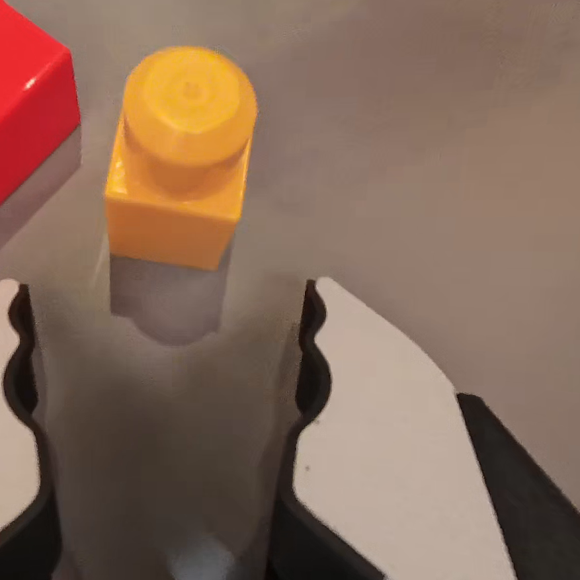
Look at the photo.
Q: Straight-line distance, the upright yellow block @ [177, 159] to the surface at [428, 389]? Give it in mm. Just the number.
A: 62
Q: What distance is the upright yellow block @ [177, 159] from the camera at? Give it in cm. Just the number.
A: 10.4
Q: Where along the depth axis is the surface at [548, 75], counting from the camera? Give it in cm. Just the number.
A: 21.2
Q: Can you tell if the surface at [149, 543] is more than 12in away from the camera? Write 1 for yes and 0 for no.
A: 0
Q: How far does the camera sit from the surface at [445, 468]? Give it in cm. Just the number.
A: 8.1
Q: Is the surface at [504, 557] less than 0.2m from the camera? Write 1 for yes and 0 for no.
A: 1
